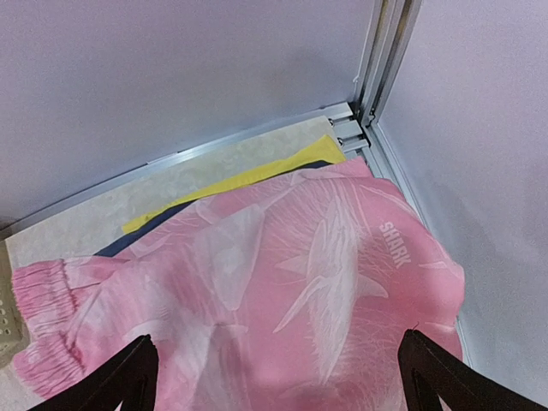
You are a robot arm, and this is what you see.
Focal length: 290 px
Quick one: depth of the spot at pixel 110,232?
Looks like 0.310 m.
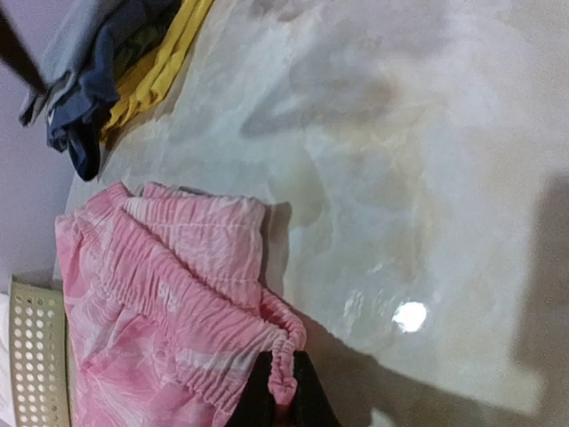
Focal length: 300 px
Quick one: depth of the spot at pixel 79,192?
Looks like 0.384 m.
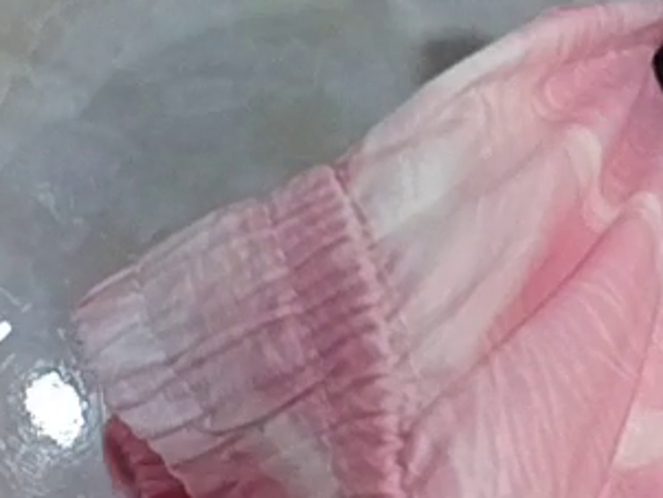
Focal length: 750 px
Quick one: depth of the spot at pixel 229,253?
Looks like 0.095 m.
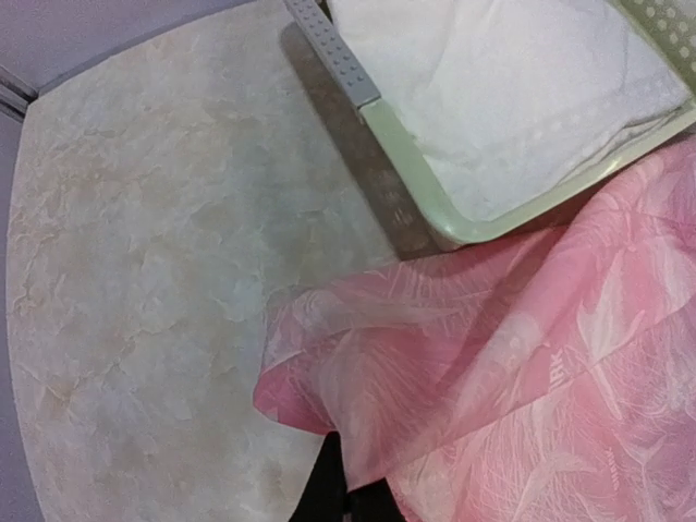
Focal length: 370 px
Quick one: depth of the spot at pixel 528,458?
Looks like 0.146 m.
